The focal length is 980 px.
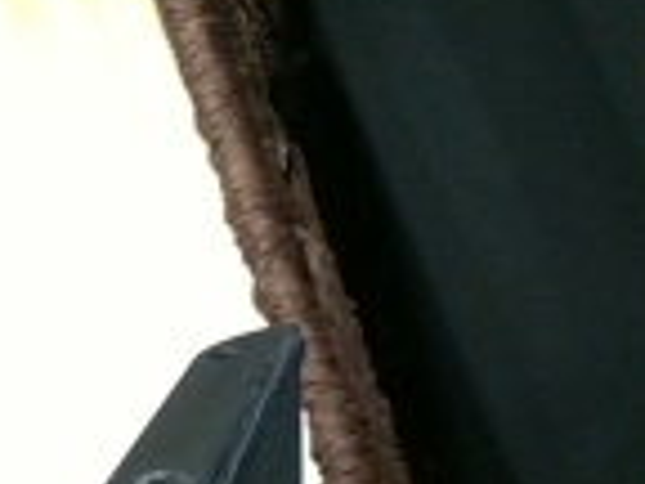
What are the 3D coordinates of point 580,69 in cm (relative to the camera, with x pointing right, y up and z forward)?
(6.4, 4.3, 24.1)

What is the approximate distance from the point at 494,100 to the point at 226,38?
0.093 m

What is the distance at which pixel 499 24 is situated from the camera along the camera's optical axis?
252mm

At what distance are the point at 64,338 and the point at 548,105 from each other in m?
0.148

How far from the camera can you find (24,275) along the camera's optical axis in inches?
11.48

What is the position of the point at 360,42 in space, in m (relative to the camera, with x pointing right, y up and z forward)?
(0.011, 0.052, 0.261)

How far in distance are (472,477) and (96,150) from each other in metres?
0.155

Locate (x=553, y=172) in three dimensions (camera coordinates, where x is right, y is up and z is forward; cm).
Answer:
(5.6, 1.7, 23.3)

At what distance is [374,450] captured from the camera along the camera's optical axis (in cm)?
14.2

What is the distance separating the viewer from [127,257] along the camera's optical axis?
11.41 inches

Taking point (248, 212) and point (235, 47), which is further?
point (235, 47)

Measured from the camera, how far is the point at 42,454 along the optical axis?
0.270 m

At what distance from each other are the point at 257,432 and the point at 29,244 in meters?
0.226

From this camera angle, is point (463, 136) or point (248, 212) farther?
point (463, 136)

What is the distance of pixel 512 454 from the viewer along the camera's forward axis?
8.53 inches

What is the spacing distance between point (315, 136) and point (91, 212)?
77 millimetres

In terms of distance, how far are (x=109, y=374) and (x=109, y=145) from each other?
0.072m

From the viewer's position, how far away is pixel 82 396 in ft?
0.901

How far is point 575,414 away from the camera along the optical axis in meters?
0.213

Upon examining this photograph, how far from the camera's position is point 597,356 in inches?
8.46

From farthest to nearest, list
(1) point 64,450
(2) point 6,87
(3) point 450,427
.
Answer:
(2) point 6,87
(1) point 64,450
(3) point 450,427

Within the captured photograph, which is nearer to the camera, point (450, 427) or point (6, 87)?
point (450, 427)

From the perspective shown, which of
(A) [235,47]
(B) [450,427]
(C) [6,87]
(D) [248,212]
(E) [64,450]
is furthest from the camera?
(C) [6,87]
